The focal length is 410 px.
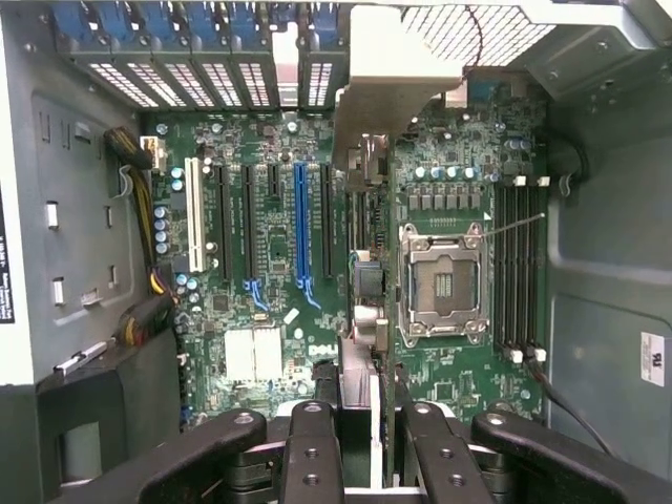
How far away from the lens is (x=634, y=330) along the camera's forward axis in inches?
10.37

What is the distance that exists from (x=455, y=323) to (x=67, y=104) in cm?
30.7

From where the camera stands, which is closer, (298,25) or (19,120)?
(19,120)

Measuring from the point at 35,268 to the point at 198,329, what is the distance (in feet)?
0.51

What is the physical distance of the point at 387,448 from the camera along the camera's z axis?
0.365 ft

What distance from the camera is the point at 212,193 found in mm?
323

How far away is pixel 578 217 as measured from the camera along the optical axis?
31.8 centimetres

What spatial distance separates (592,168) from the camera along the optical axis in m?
0.30

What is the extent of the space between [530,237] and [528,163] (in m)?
0.06

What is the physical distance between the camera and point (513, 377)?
1.172ft

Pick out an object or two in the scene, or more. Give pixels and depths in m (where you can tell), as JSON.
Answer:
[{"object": "motherboard", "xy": [261, 242], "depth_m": 0.330}, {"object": "gpu", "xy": [371, 316]}]

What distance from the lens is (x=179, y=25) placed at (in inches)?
8.09

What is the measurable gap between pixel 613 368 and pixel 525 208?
136mm

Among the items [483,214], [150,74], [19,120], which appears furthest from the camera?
[483,214]

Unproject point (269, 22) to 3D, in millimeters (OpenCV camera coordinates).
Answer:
(-34, -120, 210)

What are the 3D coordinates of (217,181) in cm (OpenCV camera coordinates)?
(-9.0, -5.9, 31.8)

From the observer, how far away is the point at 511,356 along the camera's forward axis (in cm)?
34.0

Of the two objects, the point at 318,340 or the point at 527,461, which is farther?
the point at 318,340
